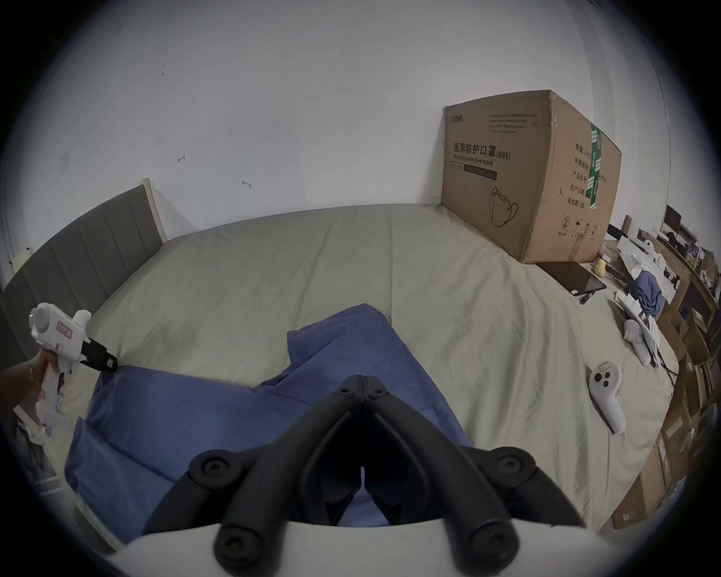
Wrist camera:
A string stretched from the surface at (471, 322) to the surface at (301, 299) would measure 30.5 centimeters.
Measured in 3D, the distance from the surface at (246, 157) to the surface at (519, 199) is 105.5 centimeters.
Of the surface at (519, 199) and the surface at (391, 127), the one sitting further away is the surface at (391, 127).
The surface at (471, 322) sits 32.4 centimeters from the camera.
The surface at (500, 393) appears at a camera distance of 21.8 centimeters.
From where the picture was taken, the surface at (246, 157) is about 74.7 centimeters away.
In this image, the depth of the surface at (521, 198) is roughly 45.6 centimeters.
